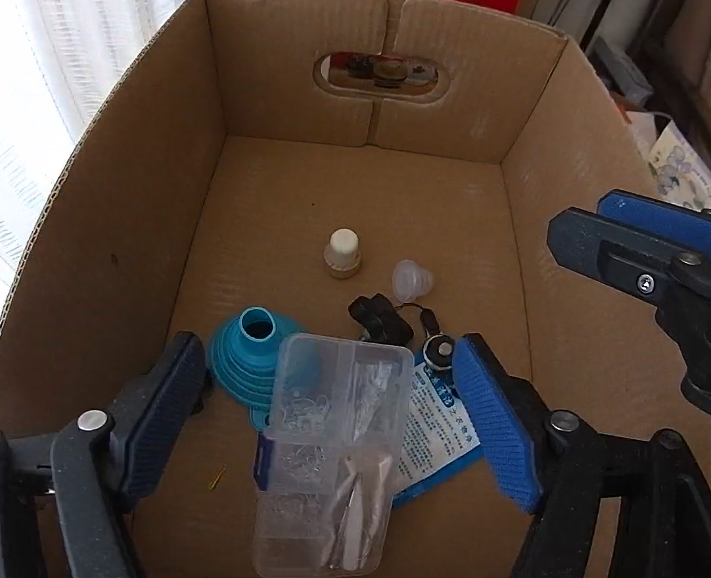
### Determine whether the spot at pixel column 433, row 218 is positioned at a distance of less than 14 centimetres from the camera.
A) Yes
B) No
B) No

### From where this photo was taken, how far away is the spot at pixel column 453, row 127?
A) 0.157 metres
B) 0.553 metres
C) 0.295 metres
C) 0.295 metres

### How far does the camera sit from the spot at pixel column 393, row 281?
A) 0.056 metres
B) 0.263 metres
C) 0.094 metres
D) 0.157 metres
B) 0.263 metres

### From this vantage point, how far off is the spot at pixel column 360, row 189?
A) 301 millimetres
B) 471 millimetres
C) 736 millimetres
A) 301 millimetres

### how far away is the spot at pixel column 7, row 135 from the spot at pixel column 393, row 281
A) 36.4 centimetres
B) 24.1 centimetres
B) 24.1 centimetres

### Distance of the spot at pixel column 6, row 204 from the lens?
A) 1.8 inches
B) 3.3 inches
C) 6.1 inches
C) 6.1 inches

